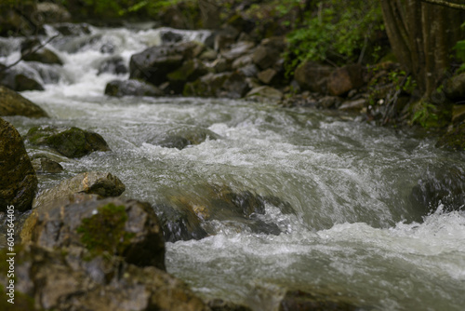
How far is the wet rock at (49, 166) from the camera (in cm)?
441.0
